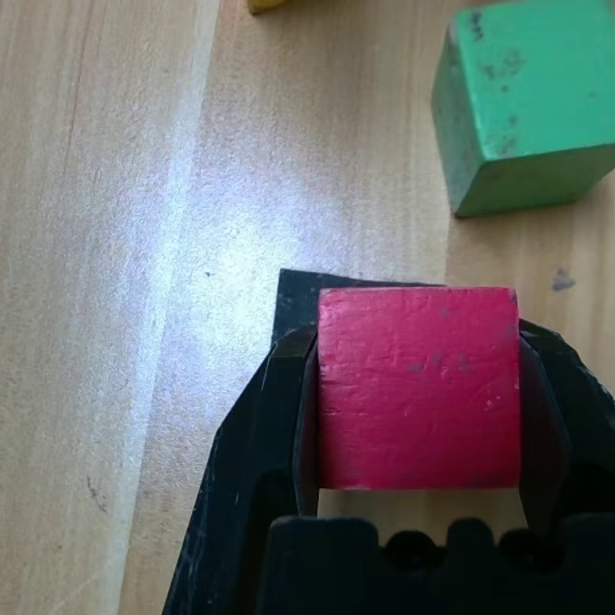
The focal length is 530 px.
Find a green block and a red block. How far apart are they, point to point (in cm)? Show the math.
Green block: pixel (536, 100), depth: about 12.3 cm
Red block: pixel (418, 360), depth: about 10.5 cm
Offset across the image: about 6.7 cm
Depth offset = 12.3 - 10.5 = 1.8 cm
Straight-line distance = sqrt(offset across the image^2 + depth offset^2) = sqrt(6.7^2 + 1.8^2) = 6.9 cm
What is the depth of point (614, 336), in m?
0.15
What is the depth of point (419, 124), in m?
0.16
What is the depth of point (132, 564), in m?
0.14
